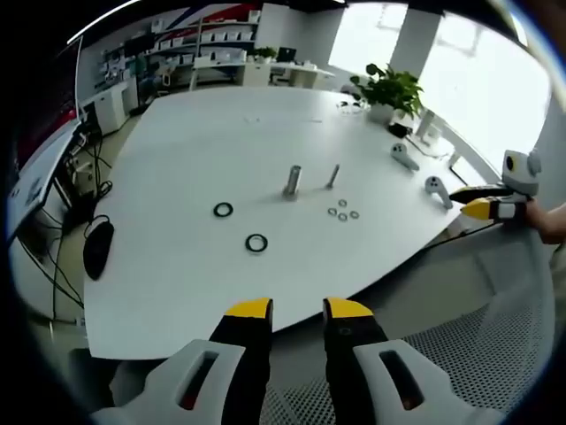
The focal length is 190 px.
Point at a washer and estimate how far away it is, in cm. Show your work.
Position in the image: (256, 235)
Edges: (245, 243), (267, 243)
Apparent size = 267 - 245 = 22 px
Real size ≈ 3.4 cm
Distance from the camera = focal length · real size / apparent size = 190 · 3.4 / 22 = 29.4 cm
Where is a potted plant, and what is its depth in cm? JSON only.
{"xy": [392, 92], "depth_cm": 70.2}
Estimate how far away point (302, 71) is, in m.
2.702
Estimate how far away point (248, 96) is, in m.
0.756
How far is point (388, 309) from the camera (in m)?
0.251
